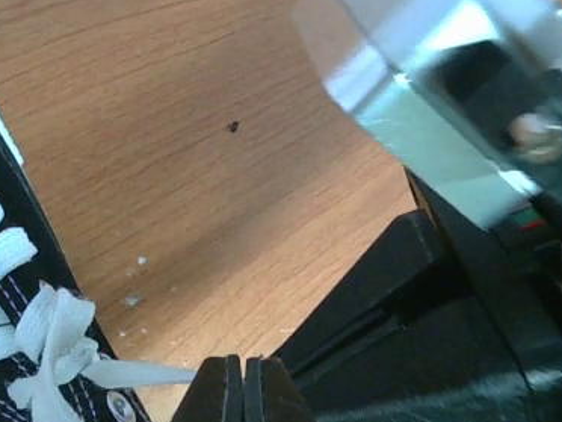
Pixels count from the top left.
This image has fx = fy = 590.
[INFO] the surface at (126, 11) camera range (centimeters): 24
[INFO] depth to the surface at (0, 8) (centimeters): 21
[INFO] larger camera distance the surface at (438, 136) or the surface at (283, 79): surface at (283, 79)
